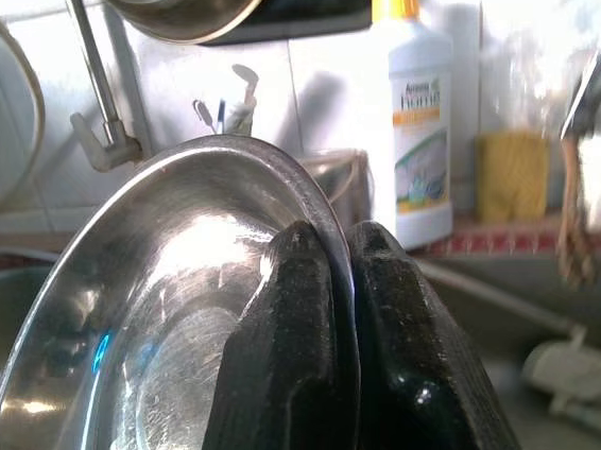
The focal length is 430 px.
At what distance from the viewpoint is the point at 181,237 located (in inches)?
6.99

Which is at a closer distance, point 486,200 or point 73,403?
point 73,403

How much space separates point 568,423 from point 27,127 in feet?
2.294

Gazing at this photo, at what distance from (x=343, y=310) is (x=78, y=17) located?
0.506m

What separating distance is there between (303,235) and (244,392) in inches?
1.48

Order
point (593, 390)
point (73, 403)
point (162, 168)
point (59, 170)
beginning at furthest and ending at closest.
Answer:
point (59, 170)
point (593, 390)
point (73, 403)
point (162, 168)

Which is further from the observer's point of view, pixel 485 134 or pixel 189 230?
pixel 485 134

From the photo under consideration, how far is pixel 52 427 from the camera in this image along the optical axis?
6.79 inches

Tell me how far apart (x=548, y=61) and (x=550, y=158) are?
9.5 centimetres

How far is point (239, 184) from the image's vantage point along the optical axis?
0.477ft

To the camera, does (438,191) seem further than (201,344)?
Yes

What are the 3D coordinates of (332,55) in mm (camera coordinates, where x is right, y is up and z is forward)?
(35, 180, 451)

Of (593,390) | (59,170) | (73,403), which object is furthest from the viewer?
(59,170)

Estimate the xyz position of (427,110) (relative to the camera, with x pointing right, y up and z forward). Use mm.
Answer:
(110, 99, 370)

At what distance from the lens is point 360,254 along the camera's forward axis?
3.26 inches

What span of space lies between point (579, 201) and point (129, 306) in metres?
0.403

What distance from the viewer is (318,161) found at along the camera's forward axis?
0.417 meters

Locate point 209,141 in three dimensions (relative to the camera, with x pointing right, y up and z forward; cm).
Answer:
(-3.0, 2.8, 14.1)

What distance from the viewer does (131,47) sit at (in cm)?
48.7

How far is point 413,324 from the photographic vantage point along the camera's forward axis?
0.063 meters

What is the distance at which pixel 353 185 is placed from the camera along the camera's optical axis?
409 millimetres

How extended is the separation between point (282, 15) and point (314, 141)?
0.138 m

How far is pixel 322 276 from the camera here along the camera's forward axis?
7.3 cm
